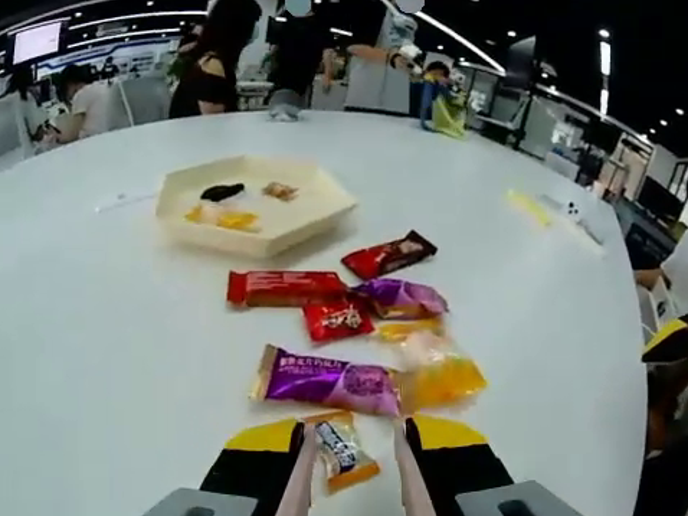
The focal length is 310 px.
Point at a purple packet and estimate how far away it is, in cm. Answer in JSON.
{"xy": [290, 376], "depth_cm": 15.3}
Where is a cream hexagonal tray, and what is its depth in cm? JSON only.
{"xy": [321, 201], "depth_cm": 34.2}
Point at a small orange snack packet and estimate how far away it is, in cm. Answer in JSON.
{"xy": [347, 464], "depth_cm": 12.8}
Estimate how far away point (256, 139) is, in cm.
58.1
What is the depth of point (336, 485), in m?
0.121
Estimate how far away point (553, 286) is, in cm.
31.3
